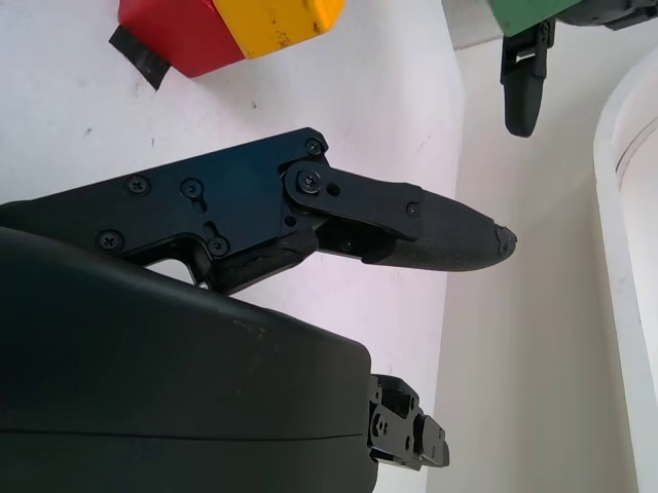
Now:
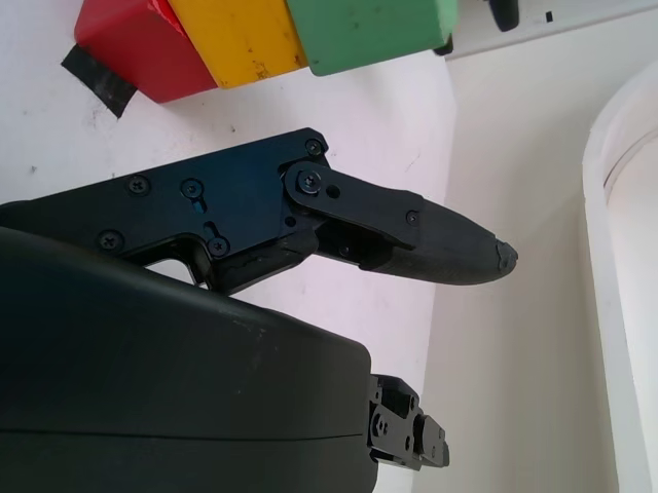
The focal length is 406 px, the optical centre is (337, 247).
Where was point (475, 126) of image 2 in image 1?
[485, 114]
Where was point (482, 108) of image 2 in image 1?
[492, 96]
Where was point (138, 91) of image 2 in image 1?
[172, 67]
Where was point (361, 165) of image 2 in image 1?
[373, 146]
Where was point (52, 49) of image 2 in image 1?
[99, 28]
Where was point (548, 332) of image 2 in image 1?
[562, 313]
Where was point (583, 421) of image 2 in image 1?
[598, 399]
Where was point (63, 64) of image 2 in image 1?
[110, 41]
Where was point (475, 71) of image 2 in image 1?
[484, 60]
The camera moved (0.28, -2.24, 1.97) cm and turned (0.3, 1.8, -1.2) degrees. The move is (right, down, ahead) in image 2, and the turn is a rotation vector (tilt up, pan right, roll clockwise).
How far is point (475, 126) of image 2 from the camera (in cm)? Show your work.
Match in image 1: (485, 114)
Lens distortion: small
Corrected for the turn = (485, 114) rotated by (-0.3, -1.8, 1.2) degrees = (473, 121)
Disparity in y = 121 − 126 = -5 px, too small to triangulate
Estimated depth ≈ 132.1 cm
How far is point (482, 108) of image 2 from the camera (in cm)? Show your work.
Match in image 1: (492, 96)
Lens distortion: small
Corrected for the turn = (492, 96) rotated by (-0.3, -1.8, 1.2) degrees = (480, 103)
Disparity in y = 103 − 108 = -5 px, too small to triangulate
Estimated depth ≈ 136.8 cm
